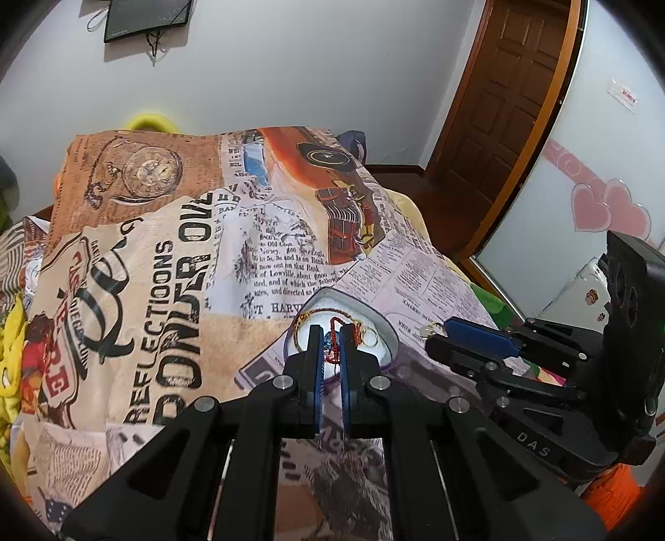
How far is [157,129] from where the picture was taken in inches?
34.36

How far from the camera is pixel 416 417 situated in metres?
0.062

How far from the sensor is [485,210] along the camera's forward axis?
1.652m

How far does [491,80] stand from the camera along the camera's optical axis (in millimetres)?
1217

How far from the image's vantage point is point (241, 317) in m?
0.233

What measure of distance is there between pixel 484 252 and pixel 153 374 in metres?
1.403

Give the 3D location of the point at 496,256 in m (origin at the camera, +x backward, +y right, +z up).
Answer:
(-1.118, 0.835, 0.063)

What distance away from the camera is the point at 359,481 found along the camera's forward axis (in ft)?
0.482

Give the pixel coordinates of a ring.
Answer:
(430,329)

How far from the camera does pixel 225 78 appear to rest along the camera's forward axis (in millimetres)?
900

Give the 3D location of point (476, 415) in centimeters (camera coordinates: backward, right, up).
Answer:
(-6.1, 4.4, -4.6)

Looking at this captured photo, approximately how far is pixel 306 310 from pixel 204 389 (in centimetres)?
11.8

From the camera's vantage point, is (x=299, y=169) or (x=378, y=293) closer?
(x=378, y=293)

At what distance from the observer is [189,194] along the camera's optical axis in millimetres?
398

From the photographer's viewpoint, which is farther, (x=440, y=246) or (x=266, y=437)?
(x=440, y=246)

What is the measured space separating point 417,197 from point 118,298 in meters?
1.943

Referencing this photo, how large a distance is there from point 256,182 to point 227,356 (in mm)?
381

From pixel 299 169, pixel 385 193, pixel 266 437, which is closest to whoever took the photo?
pixel 266 437
